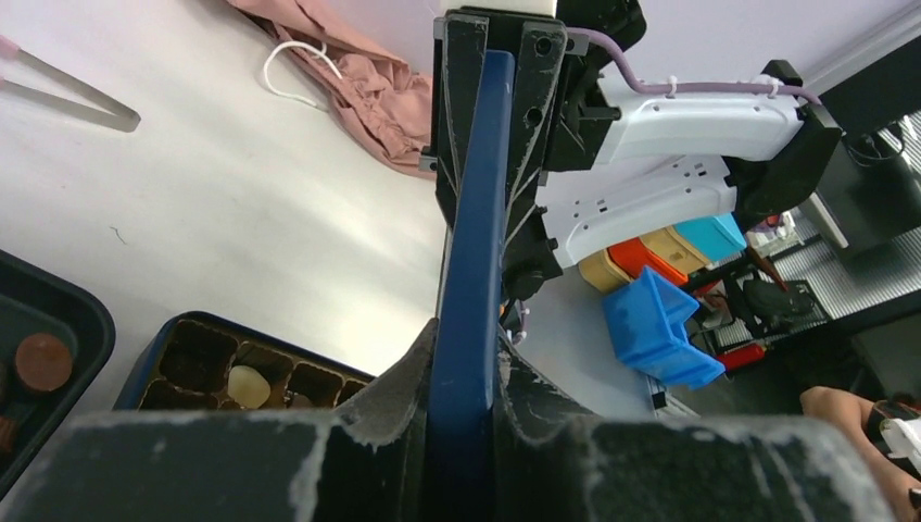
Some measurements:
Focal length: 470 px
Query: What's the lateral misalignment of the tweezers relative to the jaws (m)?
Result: left 0.296 metres
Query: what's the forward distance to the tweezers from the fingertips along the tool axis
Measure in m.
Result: 0.273 metres
